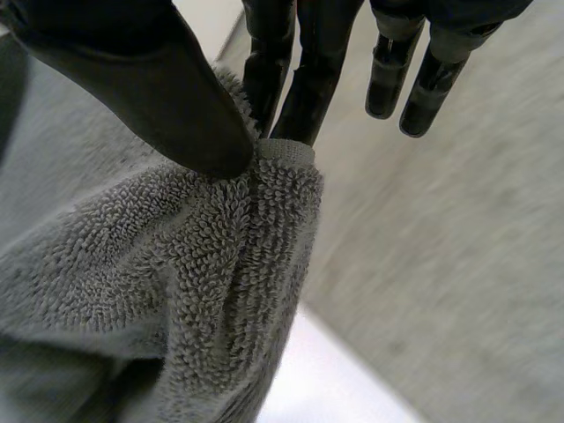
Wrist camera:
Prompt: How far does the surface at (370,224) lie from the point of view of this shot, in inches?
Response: It's 27.0 in away.

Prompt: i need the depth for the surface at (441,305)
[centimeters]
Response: 60.3 cm from the camera.

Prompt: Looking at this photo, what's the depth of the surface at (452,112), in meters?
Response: Looks like 0.624 m.

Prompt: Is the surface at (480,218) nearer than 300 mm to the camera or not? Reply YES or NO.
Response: NO.

